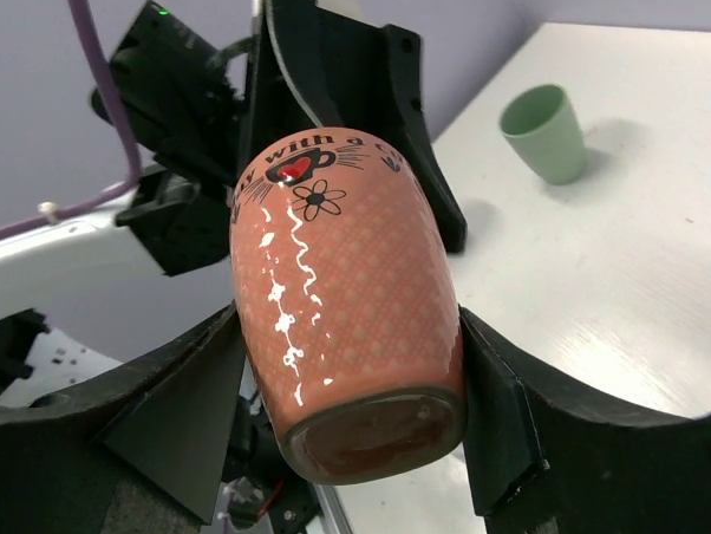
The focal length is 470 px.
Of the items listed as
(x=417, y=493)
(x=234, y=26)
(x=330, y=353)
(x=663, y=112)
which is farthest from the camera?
(x=234, y=26)

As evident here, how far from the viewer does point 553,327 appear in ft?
1.567

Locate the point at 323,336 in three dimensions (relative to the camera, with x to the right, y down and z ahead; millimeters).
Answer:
(-7, 15, 102)

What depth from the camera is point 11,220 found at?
64.6 centimetres

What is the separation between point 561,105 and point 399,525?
471mm

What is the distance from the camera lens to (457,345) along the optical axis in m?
0.113

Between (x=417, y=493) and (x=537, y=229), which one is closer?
(x=417, y=493)

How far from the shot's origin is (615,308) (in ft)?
1.461

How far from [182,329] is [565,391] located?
0.816 metres

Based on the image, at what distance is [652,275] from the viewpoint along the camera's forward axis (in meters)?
0.438

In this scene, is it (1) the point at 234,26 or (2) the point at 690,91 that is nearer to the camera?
(2) the point at 690,91

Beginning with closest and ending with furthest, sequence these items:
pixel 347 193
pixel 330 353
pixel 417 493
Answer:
pixel 330 353 < pixel 347 193 < pixel 417 493

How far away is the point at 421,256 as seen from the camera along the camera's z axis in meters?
0.116

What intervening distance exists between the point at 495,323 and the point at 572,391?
0.464 meters

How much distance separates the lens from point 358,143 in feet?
0.457

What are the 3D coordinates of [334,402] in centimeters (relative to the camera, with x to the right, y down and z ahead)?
(-0.4, 2.8, 9.6)

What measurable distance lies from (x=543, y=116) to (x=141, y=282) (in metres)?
0.640

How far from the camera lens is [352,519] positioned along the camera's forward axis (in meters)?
0.519

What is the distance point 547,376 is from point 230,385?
3.22 inches

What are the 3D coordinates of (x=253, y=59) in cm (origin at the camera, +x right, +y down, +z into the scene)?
(-4.5, -9.2, 20.3)

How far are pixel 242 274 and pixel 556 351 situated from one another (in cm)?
41.9

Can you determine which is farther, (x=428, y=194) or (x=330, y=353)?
(x=428, y=194)

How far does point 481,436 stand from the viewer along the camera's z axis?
106mm
